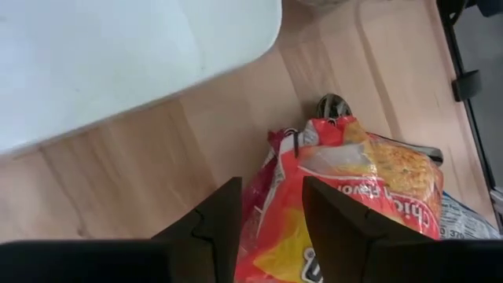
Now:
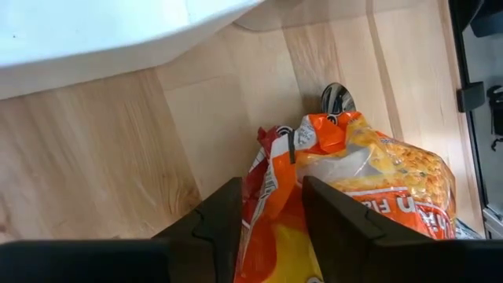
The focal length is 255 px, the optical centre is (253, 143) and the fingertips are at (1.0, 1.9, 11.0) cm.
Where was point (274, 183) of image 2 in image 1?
[282, 175]
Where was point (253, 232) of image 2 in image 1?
[265, 215]
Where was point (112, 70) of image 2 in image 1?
[149, 106]
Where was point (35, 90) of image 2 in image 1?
[95, 126]
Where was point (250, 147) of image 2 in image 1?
[260, 148]
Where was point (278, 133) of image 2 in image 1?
[285, 134]
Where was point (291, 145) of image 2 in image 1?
[296, 143]
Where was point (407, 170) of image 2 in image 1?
[392, 168]
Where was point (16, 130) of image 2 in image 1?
[82, 158]
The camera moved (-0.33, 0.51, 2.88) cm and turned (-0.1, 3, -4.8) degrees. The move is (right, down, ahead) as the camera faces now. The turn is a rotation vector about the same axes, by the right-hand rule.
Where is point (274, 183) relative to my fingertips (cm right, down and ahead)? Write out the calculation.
In image 1: (282, 175)
Lens distortion: small
Without the rotation = (282, 175) rotated by (0.1, -3, 4.8) degrees = (266, 176)
Parallax in x = 266 − 274 = -8 px, too small to triangulate
Estimated depth ≈ 10.5 cm
Right of the camera = (x − centre x) × depth ÷ focal length = (274 − 253) × 10.5 ÷ 255 = 0.9 cm
Down from the camera = (y − centre y) × depth ÷ focal length = (183 − 143) × 10.5 ÷ 255 = 1.6 cm
From the fingertips = (right, down, depth) − fingertips = (0.9, 1.6, 10.5) − (1.0, 1.9, 11.0) = (-0.1, -0.3, -0.5) cm
Would closing now pinch that exact spot? yes
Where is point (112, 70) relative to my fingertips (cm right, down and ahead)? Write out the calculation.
In image 1: (149, 106)
Lens distortion: small
Without the rotation = (149, 106) rotated by (0.1, -3, 4.8) degrees = (137, 95)
Parallax in x = 137 − 112 = 25 px
Pixels from centre = 137 − 253 = -116 px
Depth = (focal length × move right − pixels from centre × move ahead) ÷ parallax = (255 × (-0.33) − (-116) × 2.88) ÷ 25 = (-84.15 − (-334.08)) ÷ 25 = 249.93 ÷ 25 = 10.0 cm
Right of the camera = (x − centre x) × depth ÷ focal length = (112 − 253) × 10.0 ÷ 255 = -5.5 cm
Down from the camera = (y − centre y) × depth ÷ focal length = (70 − 143) × 10.0 ÷ 255 = -2.9 cm
From the fingertips = (right, down, depth) − fingertips = (-5.5, -2.9, 10.0) − (1.0, 1.9, 11.0) = (-6.5, -4.8, -1.0) cm
Would closing now pinch that exact spot? no
